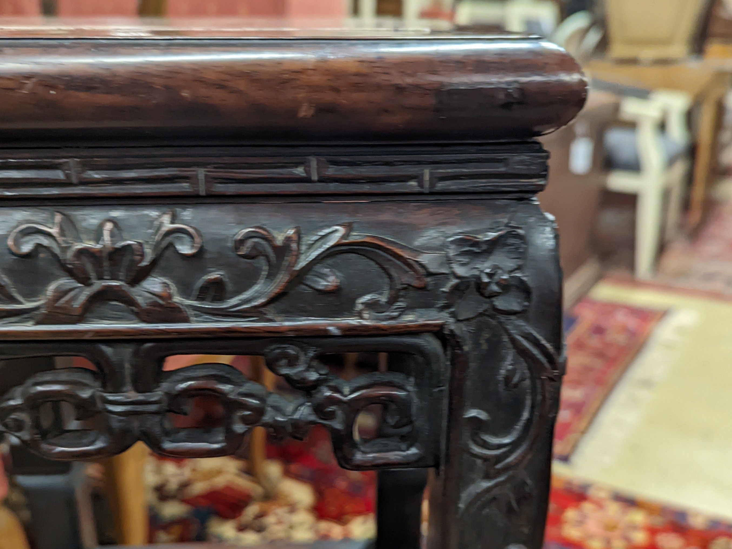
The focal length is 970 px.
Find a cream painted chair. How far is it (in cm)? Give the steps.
Pixel: (650, 166)
Edges: (648, 279), (652, 93)
Apparent size = √((652 − 648)² + (279 − 93)²) = 186 px
True size ≈ 59.9 cm
Depth = focal length × true size ÷ apparent size = 970 × 59.9 ÷ 186 = 312.4 cm
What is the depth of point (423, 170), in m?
0.866
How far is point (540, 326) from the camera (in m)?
0.877
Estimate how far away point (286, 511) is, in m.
1.816
